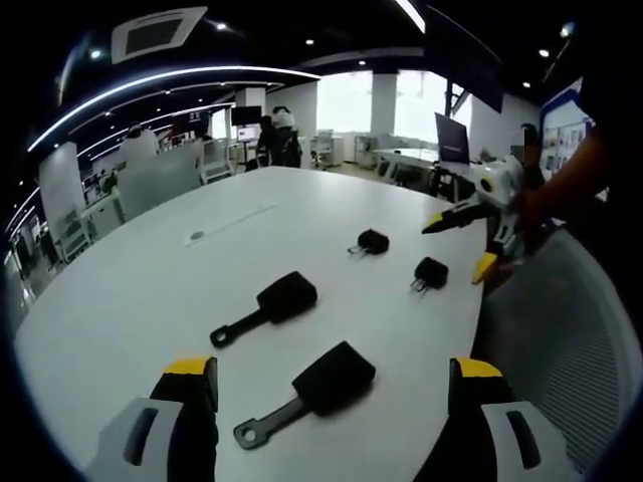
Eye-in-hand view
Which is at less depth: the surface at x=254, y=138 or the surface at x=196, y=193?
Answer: The surface at x=196, y=193
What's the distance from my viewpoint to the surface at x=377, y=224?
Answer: ~19.6 in
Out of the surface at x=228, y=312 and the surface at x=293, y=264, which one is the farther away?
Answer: The surface at x=293, y=264
